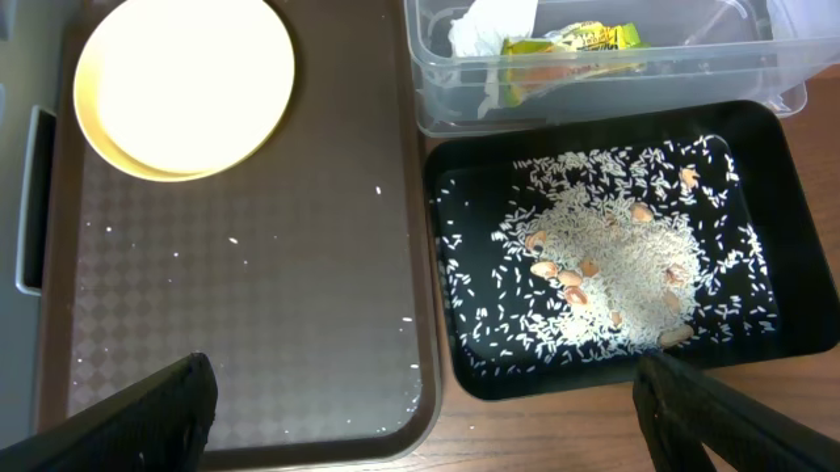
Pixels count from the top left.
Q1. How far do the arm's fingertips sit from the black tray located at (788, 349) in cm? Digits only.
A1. 34.8

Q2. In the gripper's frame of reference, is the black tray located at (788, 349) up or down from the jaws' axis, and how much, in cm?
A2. down by 13.3

